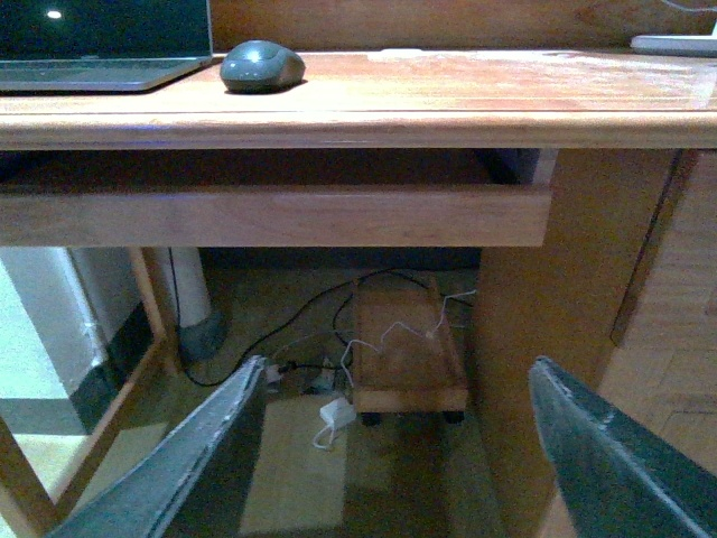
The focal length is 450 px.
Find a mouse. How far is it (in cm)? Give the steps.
Position in the image: (263, 66)
Edge pixels: (220, 67), (305, 67)
Size in pixels = 305 - 220 = 85 px
Actual size ≈ 7.8 cm
Depth = focal length * actual size / size in pixels = 450 * 7.8 / 85 = 41.3 cm
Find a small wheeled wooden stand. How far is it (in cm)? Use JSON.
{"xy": [409, 349], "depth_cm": 109.3}
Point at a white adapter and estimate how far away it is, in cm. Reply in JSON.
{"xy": [334, 414], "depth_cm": 99.6}
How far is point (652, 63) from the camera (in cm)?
55.2
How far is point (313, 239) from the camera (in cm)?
36.4
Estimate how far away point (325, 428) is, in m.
0.98
